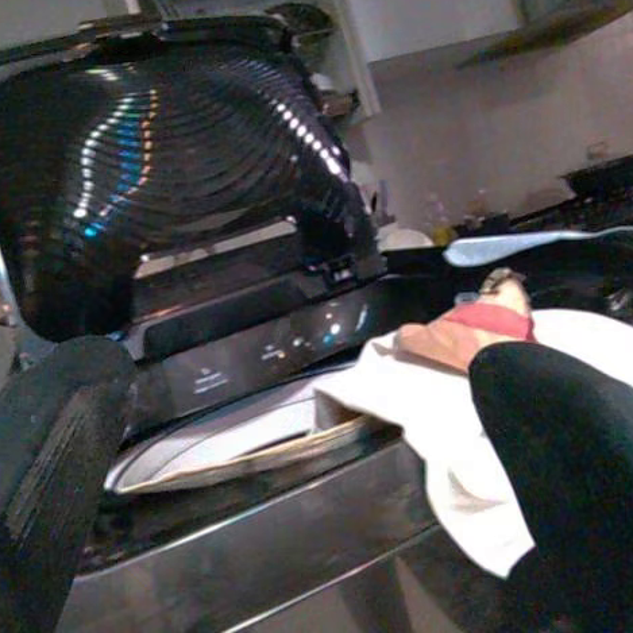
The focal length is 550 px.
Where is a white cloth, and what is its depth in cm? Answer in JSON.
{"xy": [390, 386], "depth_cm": 35.5}
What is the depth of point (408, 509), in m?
0.305
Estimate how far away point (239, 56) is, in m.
0.738
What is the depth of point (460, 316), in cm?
32.9
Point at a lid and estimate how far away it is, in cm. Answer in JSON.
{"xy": [127, 146], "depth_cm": 64.6}
